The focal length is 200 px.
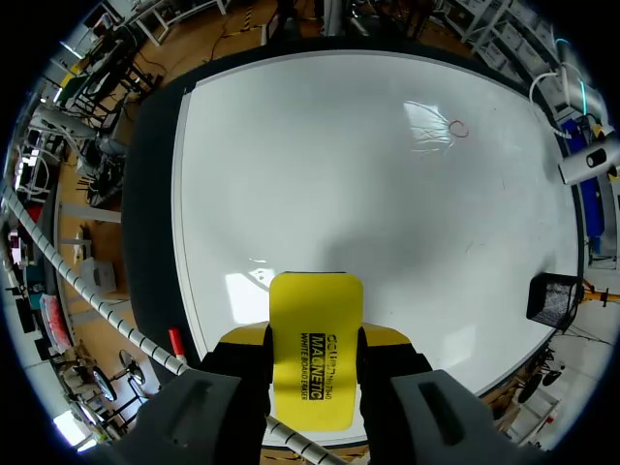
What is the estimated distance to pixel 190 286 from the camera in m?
0.20

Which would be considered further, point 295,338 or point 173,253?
point 173,253

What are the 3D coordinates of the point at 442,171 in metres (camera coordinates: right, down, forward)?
(0.150, -0.077, 0.199)

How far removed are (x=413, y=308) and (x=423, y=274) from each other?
3.9 centimetres

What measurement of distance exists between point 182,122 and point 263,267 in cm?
24.0

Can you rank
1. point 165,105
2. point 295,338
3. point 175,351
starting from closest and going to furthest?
point 295,338 → point 175,351 → point 165,105

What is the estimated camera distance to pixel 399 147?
0.663ft

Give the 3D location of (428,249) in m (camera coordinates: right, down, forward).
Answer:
(0.122, 0.013, 0.196)

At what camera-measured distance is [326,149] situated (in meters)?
0.20

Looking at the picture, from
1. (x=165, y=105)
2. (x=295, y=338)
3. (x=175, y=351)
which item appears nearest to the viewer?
(x=295, y=338)

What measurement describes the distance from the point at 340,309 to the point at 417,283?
0.454 feet

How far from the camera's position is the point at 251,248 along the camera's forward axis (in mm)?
202

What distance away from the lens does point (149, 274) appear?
0.21 m

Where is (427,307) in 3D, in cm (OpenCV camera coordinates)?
(12.5, 7.8, 19.3)

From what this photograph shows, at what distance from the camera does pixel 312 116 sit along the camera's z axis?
0.679 ft

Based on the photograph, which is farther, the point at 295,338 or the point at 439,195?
the point at 439,195

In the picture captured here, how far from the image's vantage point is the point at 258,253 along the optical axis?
202 mm

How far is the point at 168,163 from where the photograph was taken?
0.21 meters

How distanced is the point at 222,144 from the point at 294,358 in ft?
0.76

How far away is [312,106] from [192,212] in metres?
0.19

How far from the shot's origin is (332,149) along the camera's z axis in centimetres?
20.4

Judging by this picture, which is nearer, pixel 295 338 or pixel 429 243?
pixel 295 338

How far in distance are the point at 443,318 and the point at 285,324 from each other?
19.9cm
